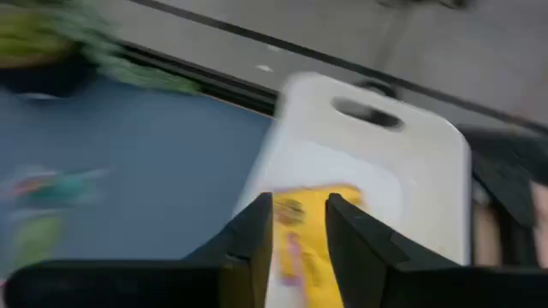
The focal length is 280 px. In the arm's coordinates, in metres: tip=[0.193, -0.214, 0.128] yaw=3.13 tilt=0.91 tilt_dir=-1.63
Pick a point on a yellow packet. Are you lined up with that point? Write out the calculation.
Yellow packet: pixel (299, 227)
Going straight down, the gripper lands at: (281, 261)
Offset right in the image ≈ 0.014 m
Offset up in the image ≈ 0.025 m
Image right, in the arm's axes = (cos(yaw), sin(yaw)) = (cos(3.13), sin(3.13)) = (-1.000, 0.012)
Image up, in the arm's axes = (-sin(yaw), cos(yaw)) = (-0.012, -1.000)
Move = offset right × image right + offset up × image up = 0.014 × (-1.000, 0.012) + 0.025 × (-0.012, -1.000) = (-0.014, -0.025) m
Goal = tip + move = (0.193, -0.214) + (-0.014, -0.025) = (0.179, -0.239) m
Length of the move = √((-0.014)² + (-0.025)²) = 0.029 m
Lined up (within 0.02 m)? 0.029 ≥ 0.02, so no
